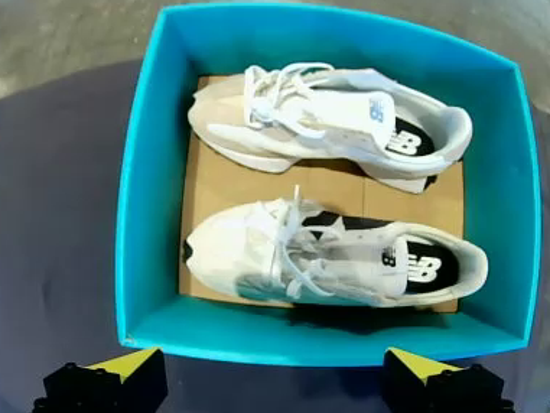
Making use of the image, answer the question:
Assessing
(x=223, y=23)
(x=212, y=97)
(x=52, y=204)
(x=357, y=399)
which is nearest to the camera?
(x=223, y=23)

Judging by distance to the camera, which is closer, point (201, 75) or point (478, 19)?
point (201, 75)

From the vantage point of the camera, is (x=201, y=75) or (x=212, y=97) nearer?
(x=212, y=97)

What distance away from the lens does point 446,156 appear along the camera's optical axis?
24.8cm

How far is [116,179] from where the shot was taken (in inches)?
13.82

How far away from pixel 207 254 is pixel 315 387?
21.5cm

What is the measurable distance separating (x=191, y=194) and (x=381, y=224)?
21.1 centimetres

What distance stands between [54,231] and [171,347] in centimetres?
28.6

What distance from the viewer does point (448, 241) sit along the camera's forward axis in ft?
0.830

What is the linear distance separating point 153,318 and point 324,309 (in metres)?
0.184

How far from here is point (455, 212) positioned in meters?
0.345

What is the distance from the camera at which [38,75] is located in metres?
1.107

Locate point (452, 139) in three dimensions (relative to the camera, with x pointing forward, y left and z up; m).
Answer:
(0.240, -0.161, 0.066)

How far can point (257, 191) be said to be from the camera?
0.345 m

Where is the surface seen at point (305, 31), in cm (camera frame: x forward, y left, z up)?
(25.6, -2.8, 16.9)

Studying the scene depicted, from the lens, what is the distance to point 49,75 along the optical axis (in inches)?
43.79

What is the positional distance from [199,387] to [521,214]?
1.371 ft

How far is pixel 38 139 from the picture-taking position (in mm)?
359

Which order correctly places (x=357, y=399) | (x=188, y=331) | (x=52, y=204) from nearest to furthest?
(x=188, y=331) → (x=357, y=399) → (x=52, y=204)

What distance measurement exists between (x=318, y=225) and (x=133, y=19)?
1.452 m

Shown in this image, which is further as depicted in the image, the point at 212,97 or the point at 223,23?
the point at 212,97

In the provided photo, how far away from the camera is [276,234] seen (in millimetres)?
247

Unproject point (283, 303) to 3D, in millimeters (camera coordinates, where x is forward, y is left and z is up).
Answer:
(322, -10, -107)
